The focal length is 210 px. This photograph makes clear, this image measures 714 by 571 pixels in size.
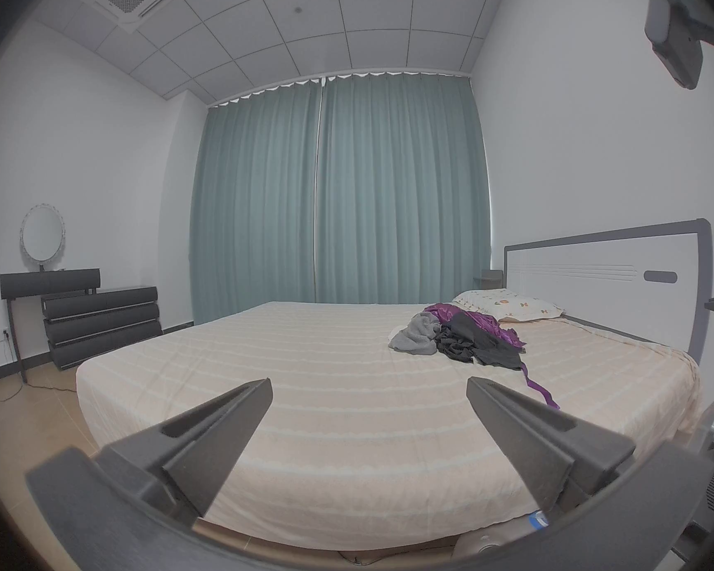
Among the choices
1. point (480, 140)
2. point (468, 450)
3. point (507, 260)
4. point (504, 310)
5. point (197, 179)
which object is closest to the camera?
point (468, 450)

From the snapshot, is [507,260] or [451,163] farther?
[451,163]

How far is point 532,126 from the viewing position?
0.947 meters

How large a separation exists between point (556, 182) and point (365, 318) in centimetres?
141.1

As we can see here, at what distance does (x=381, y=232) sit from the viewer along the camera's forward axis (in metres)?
1.938

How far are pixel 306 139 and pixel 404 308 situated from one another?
194.7 cm

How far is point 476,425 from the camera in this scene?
32.6cm

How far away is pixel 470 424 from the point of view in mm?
332

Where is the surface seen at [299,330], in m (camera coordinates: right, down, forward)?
(-0.269, 0.209, 0.968)

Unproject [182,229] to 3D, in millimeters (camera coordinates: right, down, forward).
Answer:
(-2075, -646, 2087)

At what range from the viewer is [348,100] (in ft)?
6.017

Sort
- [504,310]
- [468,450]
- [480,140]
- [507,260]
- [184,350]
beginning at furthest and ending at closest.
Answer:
[480,140], [507,260], [504,310], [184,350], [468,450]

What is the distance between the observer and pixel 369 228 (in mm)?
1948

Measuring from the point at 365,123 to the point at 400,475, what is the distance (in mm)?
2508

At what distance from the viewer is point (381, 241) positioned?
1.947 metres

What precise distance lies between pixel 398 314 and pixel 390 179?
4.312 ft

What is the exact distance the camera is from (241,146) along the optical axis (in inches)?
79.85

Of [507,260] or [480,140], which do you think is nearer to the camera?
[507,260]

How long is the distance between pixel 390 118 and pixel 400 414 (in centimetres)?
243.9

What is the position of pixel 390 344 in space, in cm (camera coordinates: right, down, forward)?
(11.9, 21.5, 75.5)

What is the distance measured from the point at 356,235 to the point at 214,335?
1459mm

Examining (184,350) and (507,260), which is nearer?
(184,350)

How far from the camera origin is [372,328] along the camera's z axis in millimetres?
1005
